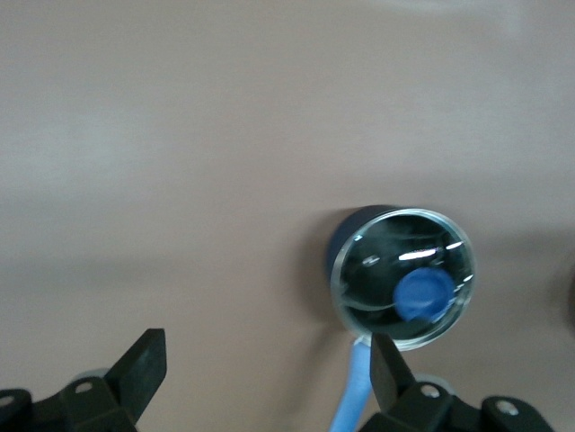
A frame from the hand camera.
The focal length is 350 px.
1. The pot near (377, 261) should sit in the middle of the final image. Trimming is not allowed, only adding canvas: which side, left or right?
right
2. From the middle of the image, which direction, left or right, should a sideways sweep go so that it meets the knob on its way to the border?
right
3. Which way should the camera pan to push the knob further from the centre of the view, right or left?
left
